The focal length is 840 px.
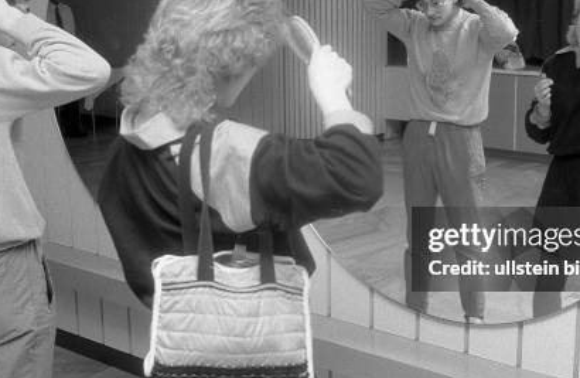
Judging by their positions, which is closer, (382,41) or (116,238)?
(116,238)

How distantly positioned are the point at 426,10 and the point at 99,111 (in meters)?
1.53

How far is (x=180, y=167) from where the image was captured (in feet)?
4.66

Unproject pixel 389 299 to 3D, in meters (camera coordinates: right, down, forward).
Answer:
(0.31, 0.34, 2.59)

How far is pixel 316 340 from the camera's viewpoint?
2614mm

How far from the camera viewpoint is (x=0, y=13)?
2.04m

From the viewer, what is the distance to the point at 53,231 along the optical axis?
375 centimetres

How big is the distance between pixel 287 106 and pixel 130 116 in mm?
1201

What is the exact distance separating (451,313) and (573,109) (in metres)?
0.72

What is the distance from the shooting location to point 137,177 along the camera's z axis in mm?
1505

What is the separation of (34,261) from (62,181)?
143cm

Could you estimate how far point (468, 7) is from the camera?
85.9 inches

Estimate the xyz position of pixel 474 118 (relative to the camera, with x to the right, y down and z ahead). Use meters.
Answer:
(0.49, -0.19, 2.21)

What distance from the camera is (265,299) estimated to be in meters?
1.43

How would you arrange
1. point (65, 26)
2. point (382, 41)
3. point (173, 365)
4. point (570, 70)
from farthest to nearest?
point (65, 26) → point (382, 41) → point (570, 70) → point (173, 365)

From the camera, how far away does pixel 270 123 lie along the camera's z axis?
270 centimetres

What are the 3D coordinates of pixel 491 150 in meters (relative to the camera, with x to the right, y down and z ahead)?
(0.53, -0.10, 2.18)

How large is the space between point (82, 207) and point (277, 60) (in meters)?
1.31

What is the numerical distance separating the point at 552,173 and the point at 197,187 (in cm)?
106

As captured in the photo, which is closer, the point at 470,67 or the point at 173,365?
the point at 173,365

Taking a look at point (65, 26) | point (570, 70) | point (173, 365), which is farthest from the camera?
point (65, 26)

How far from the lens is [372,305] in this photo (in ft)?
8.69

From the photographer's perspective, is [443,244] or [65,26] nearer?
[443,244]
